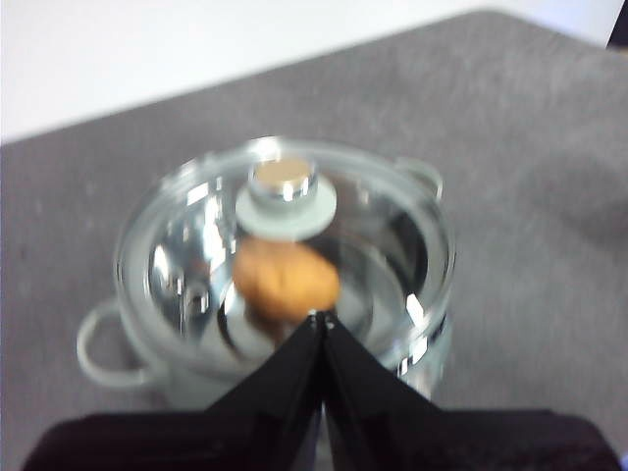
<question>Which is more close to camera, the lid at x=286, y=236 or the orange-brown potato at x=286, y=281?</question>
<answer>Looking at the lid at x=286, y=236 and the orange-brown potato at x=286, y=281, the camera sits closer to the lid.</answer>
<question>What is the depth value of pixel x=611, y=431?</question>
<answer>The photo places pixel x=611, y=431 at a depth of 14.0 in.</answer>
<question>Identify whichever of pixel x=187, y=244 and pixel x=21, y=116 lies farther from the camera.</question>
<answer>Of pixel x=187, y=244 and pixel x=21, y=116, the more remote from the camera is pixel x=21, y=116.</answer>
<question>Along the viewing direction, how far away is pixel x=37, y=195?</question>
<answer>From the viewpoint of this photo, pixel x=37, y=195 is 23.3 in away.</answer>
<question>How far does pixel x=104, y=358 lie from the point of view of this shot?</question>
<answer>In this image, the depth of pixel x=104, y=358 is roughly 16.5 in.</answer>
